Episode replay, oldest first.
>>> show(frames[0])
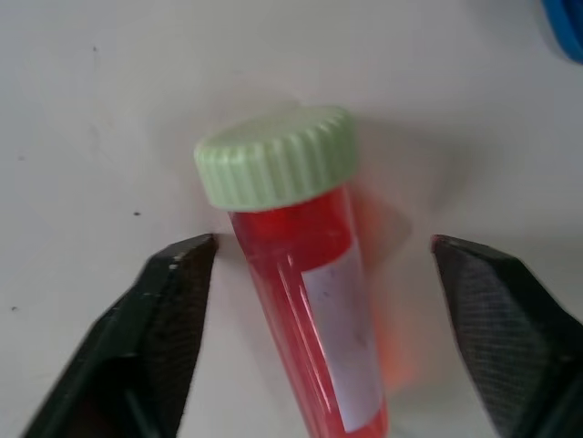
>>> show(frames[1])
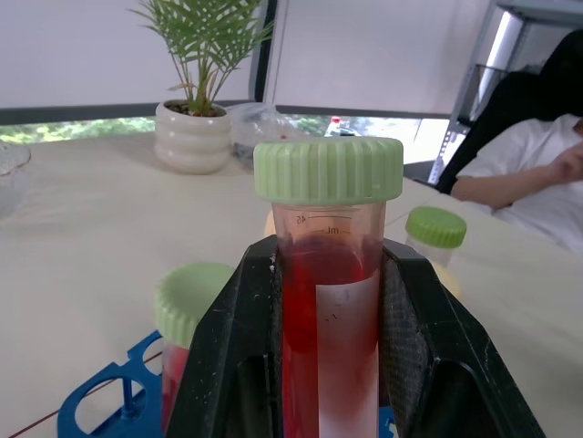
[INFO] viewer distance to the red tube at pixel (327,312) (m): 0.080
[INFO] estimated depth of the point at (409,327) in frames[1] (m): 0.066
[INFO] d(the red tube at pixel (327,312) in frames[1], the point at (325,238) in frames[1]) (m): 0.017
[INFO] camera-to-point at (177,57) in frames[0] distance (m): 0.087
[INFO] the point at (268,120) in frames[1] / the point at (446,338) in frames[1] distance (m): 0.642
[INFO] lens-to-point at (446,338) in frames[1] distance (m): 0.060
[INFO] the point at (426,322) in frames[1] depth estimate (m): 0.062
